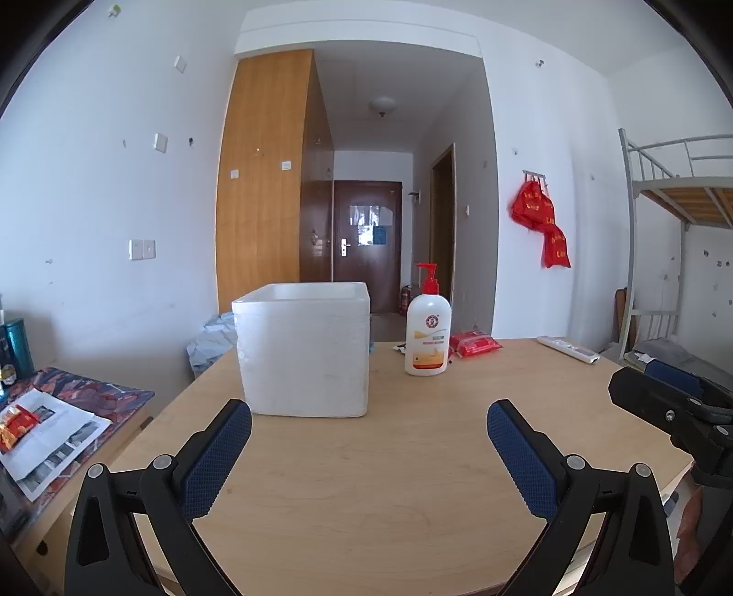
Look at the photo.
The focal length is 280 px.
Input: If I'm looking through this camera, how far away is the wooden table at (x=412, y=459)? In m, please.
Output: 0.282 m
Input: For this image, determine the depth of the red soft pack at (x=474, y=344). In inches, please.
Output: 22.8 in
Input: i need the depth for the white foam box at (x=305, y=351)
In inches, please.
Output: 13.2 in
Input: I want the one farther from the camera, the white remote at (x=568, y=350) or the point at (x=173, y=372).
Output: The point at (x=173, y=372)
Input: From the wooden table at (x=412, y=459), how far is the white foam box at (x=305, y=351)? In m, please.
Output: 0.178 m
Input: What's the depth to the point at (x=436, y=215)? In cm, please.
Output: 298.2 cm
